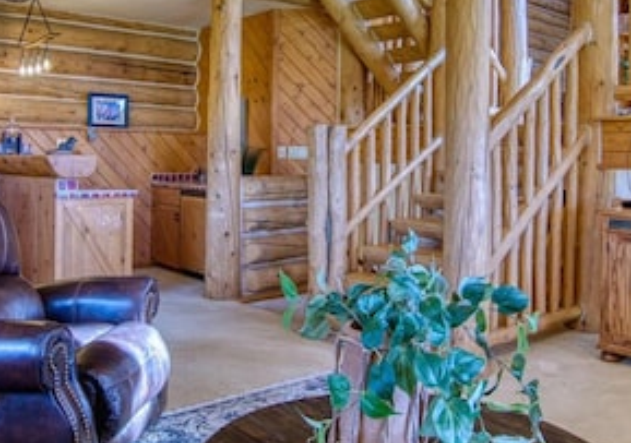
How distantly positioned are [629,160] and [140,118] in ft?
15.5

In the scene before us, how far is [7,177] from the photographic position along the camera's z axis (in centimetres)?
561

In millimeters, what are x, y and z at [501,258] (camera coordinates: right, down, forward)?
(1064, 201, 3917)

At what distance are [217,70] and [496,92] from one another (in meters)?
2.36

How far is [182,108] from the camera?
721cm

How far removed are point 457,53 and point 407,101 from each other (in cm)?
120

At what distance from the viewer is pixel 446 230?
3.74 metres

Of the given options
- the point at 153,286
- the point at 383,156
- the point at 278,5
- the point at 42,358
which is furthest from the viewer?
the point at 278,5

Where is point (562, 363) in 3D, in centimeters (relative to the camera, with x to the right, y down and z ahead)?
(130, 74, 366)

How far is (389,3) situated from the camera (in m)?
5.30

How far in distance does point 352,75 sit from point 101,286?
3936mm

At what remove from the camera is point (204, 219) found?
19.8 feet

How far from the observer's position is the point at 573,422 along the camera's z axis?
2846 millimetres

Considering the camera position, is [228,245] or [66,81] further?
[66,81]

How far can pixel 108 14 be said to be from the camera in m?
6.50

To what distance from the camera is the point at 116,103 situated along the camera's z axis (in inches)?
263

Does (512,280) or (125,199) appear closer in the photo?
(512,280)

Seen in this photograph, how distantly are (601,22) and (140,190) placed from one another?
4605 millimetres

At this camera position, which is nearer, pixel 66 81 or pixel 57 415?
pixel 57 415

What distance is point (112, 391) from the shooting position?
2.13m

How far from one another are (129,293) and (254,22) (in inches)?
195

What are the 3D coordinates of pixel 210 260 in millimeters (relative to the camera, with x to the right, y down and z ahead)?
(-823, 292, 5256)

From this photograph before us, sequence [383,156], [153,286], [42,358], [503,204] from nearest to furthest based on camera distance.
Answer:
[42,358]
[153,286]
[503,204]
[383,156]
